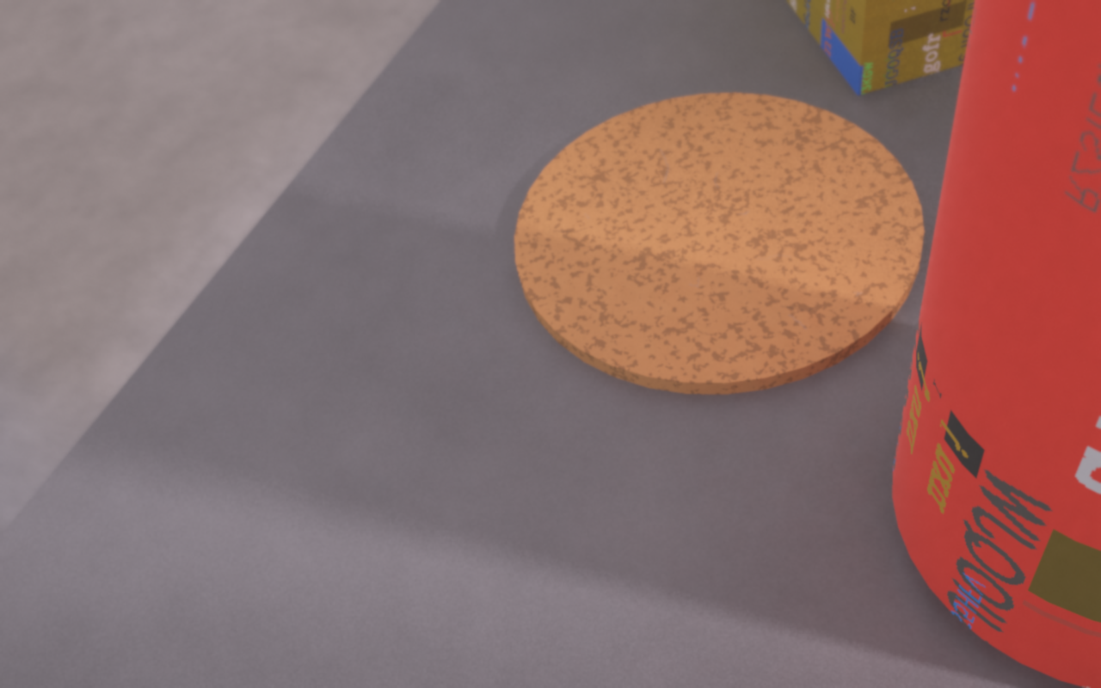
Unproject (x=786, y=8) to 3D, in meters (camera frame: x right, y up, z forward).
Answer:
(0.066, 0.094, 0.309)

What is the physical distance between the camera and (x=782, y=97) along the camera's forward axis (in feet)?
0.936

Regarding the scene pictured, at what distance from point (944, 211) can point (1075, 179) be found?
34 millimetres

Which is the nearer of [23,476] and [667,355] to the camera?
[667,355]

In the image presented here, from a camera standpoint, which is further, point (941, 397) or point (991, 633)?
point (991, 633)

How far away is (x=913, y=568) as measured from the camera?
19.9 cm

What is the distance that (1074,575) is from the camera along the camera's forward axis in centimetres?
15.4

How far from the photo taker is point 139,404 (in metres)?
0.251

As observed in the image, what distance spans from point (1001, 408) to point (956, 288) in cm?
1.7

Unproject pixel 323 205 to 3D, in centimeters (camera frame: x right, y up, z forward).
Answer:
(-5.9, 3.6, 28.5)

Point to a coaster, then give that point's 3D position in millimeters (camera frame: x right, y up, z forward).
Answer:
(719,242), at (38, 23, 251)

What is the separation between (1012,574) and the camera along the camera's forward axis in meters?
0.164

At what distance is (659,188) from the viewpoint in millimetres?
265

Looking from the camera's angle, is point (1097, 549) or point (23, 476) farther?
point (23, 476)

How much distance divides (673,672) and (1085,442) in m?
0.087

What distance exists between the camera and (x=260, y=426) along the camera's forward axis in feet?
0.794

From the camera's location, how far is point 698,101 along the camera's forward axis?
28.3cm

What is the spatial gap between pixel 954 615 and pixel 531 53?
7.66 inches
